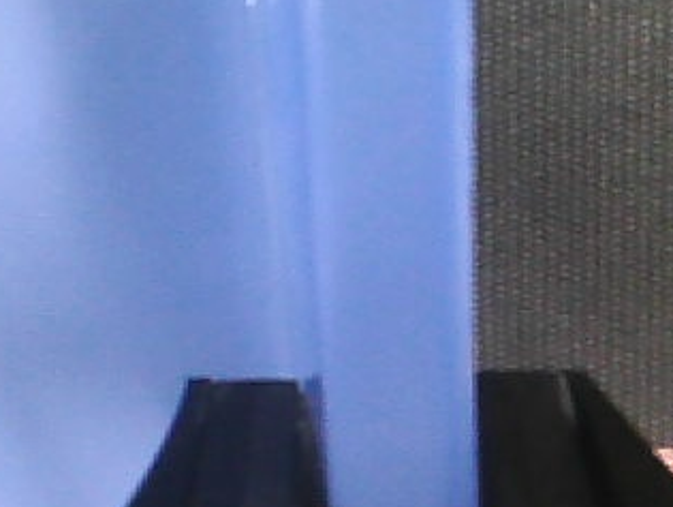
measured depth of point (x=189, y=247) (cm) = 13.9
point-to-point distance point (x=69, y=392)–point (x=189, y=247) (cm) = 2.6
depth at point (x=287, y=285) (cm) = 14.4
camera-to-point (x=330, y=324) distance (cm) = 8.7
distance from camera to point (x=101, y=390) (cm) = 14.5
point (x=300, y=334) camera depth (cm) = 14.7
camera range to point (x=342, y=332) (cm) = 8.7
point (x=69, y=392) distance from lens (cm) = 14.6
